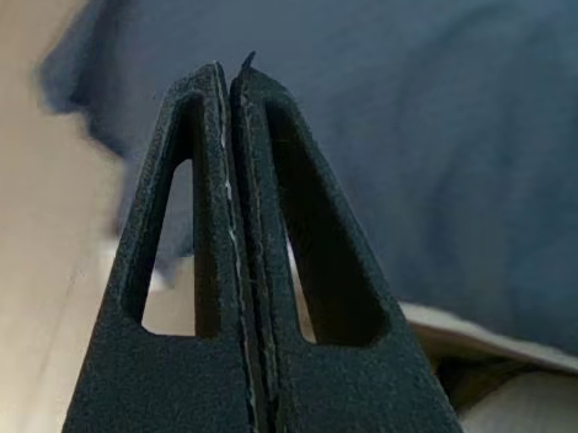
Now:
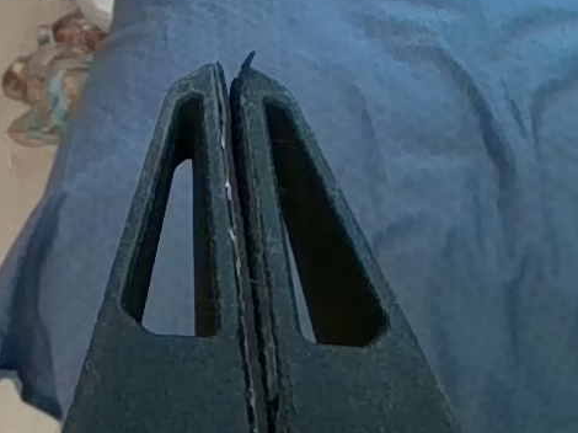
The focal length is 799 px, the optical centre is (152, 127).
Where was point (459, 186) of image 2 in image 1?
out of view
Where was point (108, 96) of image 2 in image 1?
out of view
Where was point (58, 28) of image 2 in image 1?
out of view
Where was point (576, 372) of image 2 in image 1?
out of view
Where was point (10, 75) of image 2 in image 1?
out of view
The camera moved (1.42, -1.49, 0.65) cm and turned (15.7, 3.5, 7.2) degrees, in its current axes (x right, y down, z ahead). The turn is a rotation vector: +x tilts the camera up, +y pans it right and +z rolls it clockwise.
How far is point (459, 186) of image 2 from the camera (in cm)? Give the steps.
Same point in image 1: out of view, so can't triangulate
Depth by eye ≈ 34.3 cm
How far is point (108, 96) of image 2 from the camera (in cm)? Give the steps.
Same point in image 1: out of view, so can't triangulate
Depth by eye ≈ 39.0 cm
